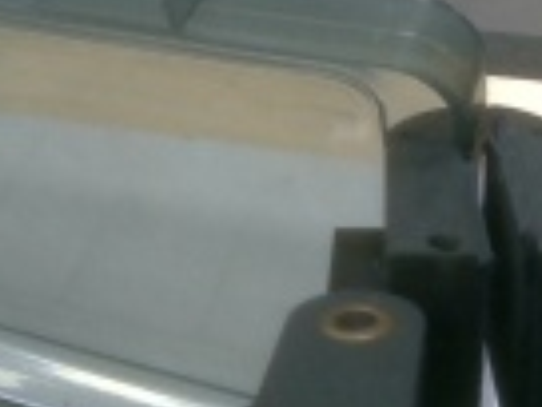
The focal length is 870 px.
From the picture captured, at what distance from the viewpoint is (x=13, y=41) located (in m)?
0.12

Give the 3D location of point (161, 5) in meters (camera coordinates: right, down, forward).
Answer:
(-0.013, -0.024, 0.106)

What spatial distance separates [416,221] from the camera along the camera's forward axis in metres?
0.08

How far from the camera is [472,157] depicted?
95mm

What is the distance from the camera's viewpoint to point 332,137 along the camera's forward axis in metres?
0.12

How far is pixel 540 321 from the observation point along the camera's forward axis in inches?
2.95

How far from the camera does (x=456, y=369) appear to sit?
0.253ft

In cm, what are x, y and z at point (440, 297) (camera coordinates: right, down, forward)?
(1.5, 0.8, 7.6)

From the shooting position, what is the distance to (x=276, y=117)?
115mm

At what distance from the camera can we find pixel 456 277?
7.6cm

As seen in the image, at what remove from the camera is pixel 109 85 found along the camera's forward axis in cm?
12.4

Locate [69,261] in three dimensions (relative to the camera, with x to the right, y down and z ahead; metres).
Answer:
(-0.041, 0.012, 0.190)
